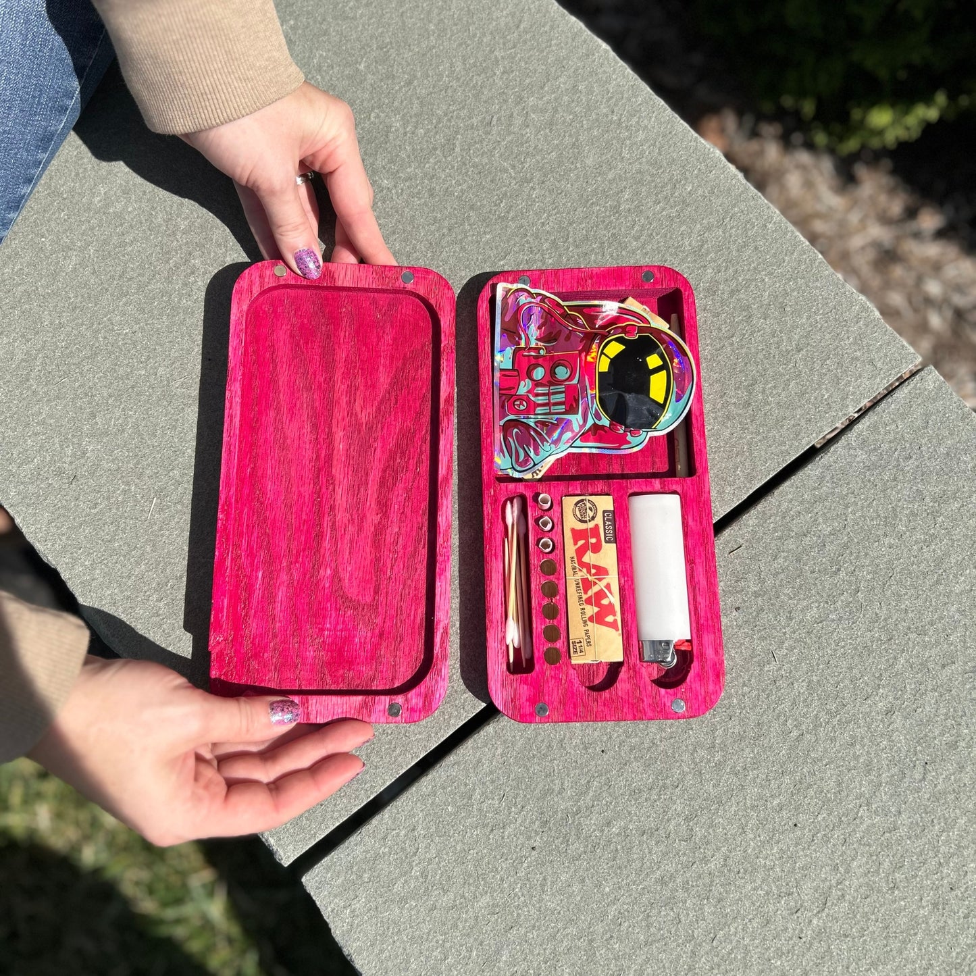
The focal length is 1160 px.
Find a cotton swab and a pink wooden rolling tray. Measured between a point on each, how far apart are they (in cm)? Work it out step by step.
Cotton swab: at (523, 581), depth ≈ 52.9 cm
Pink wooden rolling tray: at (614, 480), depth ≈ 53.3 cm
Offset across the image ≈ 6.2 cm
Depth offset = 53.3 − 52.9 = 0.4 cm
Straight-line distance = √(offset across the image² + depth offset²) = √(6.2² + 0.4²) = 6.2 cm
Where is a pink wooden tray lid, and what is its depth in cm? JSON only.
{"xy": [335, 492], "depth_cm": 54.0}
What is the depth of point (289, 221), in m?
0.531
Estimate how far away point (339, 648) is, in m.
0.534
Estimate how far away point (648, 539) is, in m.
0.519
